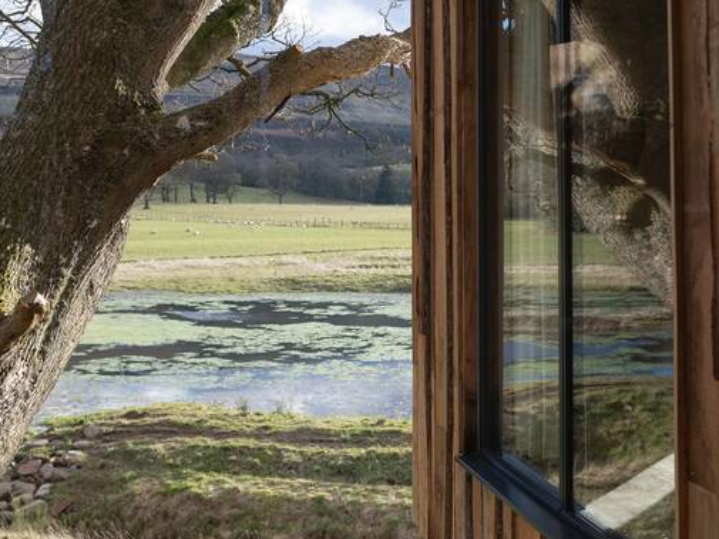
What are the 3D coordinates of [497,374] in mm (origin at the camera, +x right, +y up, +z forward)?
(451, -345, 2856)

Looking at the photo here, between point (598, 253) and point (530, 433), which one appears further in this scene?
point (530, 433)

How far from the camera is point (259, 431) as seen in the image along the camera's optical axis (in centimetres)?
1149

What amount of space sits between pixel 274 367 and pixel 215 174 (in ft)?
76.2

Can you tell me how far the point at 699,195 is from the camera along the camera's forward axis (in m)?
1.63

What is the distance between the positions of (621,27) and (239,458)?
8.93 metres

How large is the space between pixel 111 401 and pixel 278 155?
4316 cm

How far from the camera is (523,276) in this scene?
8.63 ft

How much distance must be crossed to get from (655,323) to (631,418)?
249 mm

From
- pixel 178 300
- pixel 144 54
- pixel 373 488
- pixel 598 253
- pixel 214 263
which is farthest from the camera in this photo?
pixel 214 263

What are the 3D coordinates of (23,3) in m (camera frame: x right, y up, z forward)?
(-2.54, 2.02, 6.37)

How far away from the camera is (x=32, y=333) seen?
3420 millimetres

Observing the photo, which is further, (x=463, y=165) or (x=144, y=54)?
(x=144, y=54)

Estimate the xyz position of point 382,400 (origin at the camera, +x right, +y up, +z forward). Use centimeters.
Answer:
(38, -223, 1476)

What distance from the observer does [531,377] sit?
2557 millimetres

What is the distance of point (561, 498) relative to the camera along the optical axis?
232 cm

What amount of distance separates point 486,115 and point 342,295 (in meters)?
24.0

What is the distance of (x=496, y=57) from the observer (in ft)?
9.33

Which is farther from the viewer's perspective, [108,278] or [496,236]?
[108,278]

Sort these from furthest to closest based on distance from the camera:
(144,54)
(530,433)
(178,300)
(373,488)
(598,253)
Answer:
(178,300)
(373,488)
(144,54)
(530,433)
(598,253)

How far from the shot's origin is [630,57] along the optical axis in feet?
6.60

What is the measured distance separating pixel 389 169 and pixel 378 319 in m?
26.8

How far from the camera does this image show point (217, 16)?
5650 mm
